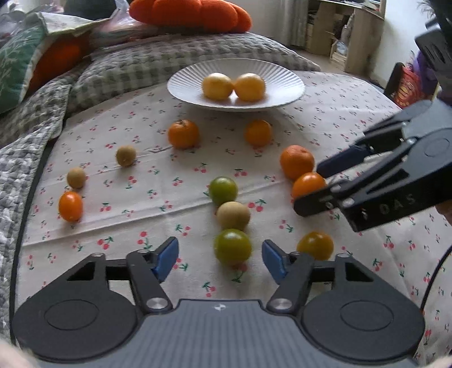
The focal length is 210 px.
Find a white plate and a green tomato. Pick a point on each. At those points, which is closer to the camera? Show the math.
White plate: at (288, 81), depth ≈ 30.3 cm
Green tomato: at (232, 245), depth ≈ 15.1 cm
Comparison: 15.1 < 30.3
Closer: green tomato
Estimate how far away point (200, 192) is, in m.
0.214
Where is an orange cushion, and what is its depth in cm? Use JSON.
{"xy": [189, 13], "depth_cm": 37.0}
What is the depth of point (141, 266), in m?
0.084
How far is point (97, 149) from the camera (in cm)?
26.9
